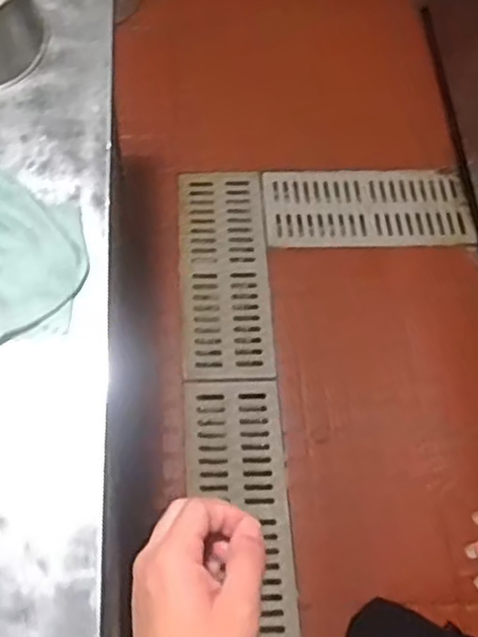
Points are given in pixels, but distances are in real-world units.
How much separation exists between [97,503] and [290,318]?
0.992m

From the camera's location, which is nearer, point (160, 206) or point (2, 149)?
point (2, 149)

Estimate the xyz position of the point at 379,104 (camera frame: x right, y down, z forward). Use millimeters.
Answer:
(440, -681, 2031)

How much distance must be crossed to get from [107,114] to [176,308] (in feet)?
2.796

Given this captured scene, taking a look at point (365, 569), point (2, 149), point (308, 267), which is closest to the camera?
point (2, 149)

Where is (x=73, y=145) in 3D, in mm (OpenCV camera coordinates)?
(-188, -199, 719)

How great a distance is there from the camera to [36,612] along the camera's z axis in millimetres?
596

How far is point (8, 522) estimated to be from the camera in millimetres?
610

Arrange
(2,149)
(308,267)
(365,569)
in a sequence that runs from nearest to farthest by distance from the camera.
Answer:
1. (2,149)
2. (365,569)
3. (308,267)

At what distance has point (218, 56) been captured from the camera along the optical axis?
1.982m

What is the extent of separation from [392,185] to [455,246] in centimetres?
21.3

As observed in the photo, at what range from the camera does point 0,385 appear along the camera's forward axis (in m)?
0.635

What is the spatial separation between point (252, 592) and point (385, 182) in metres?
1.420

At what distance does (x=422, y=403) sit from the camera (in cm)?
151.1

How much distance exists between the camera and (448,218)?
5.574 ft

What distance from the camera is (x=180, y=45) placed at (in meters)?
1.901

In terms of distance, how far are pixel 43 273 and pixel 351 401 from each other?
3.260 ft

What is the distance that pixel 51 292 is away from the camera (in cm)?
65.2

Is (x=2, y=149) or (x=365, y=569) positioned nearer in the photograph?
(x=2, y=149)

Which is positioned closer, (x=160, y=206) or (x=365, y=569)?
(x=365, y=569)

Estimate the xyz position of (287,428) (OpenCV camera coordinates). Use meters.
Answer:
(0.098, 0.218, 1.513)

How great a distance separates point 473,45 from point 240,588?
1.271m

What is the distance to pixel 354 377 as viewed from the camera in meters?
1.537
